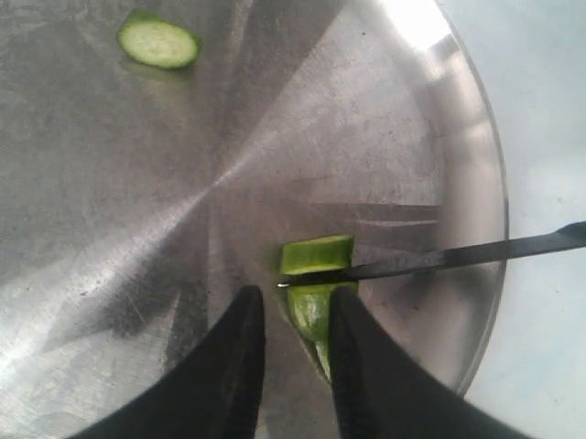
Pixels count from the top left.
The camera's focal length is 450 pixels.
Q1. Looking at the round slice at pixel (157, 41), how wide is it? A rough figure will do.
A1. 17mm.

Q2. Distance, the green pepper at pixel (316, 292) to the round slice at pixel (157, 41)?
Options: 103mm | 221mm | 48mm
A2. 103mm

